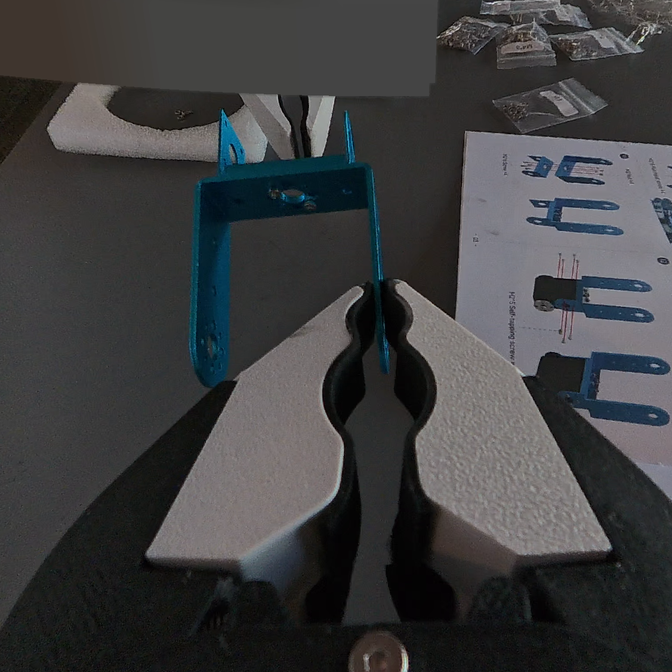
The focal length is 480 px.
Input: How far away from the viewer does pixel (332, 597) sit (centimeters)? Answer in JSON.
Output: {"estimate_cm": 15.5}
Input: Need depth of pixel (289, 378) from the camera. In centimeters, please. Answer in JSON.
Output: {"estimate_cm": 9.8}
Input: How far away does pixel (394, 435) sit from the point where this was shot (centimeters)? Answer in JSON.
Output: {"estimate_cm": 18.3}
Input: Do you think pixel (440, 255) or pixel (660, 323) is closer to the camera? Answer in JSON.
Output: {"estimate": "pixel (660, 323)"}
